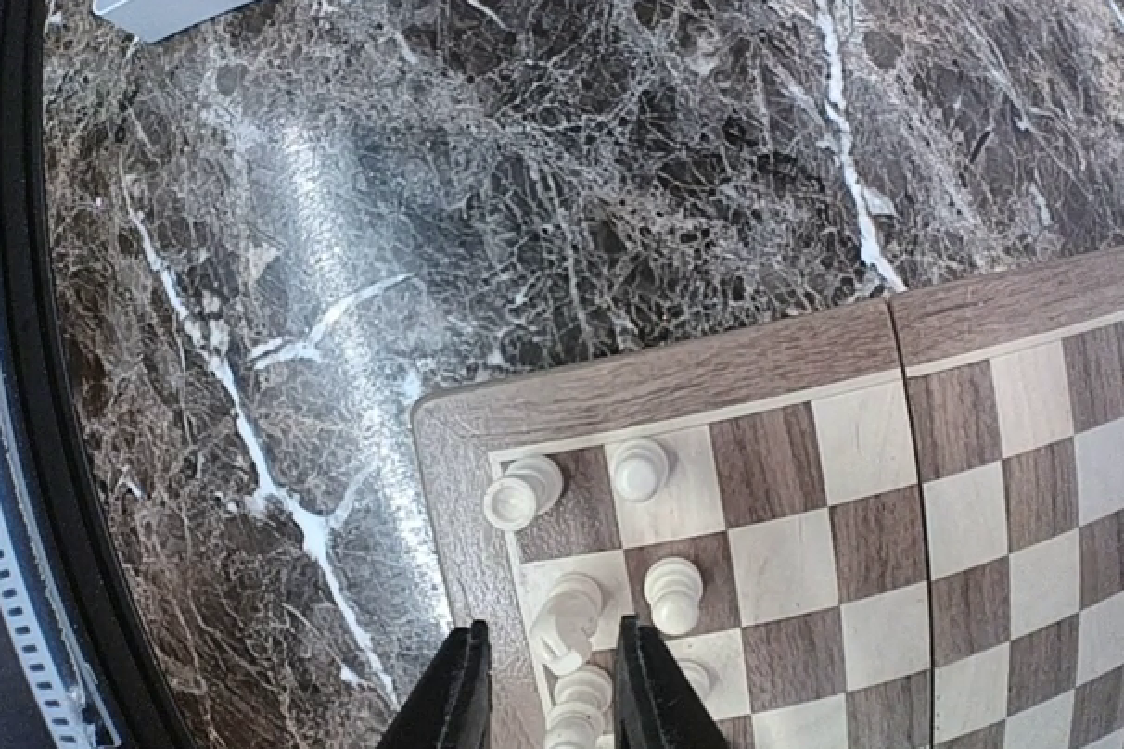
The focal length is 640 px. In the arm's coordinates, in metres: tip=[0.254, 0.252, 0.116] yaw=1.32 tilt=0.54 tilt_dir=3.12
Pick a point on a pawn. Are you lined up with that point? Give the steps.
Pawn: pixel (672, 588)
Going straight down, the gripper lands at: (591, 537)
Error right in the picture ≈ 0.023 m
Error up in the picture ≈ -0.012 m
Picture right, in the arm's axes = (cos(yaw), sin(yaw)) = (cos(1.32), sin(1.32)) = (0.248, 0.969)
Picture up, in the arm's axes = (-sin(yaw), cos(yaw)) = (-0.969, 0.248)
Move = error right × picture right + error up × picture up = 0.023 × (0.248, 0.969) + (-0.012) × (-0.969, 0.248) = (0.017, 0.019) m
New position = tip + move = (0.254, 0.252) + (0.017, 0.019) = (0.271, 0.271) m
Length of the move = √(0.017² + 0.019²) = 0.025 m
Lined up (within 0.02 m)? 0.025 ≥ 0.02, so no
